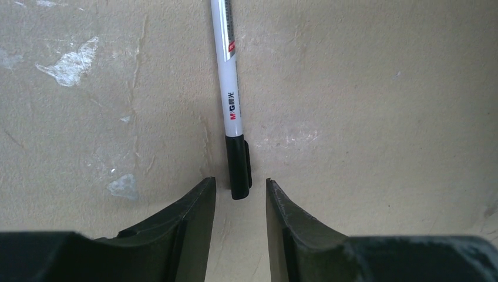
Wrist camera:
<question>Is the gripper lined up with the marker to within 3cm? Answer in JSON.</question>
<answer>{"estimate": true}</answer>
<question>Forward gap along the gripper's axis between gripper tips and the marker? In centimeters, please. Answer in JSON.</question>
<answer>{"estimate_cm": 2}</answer>
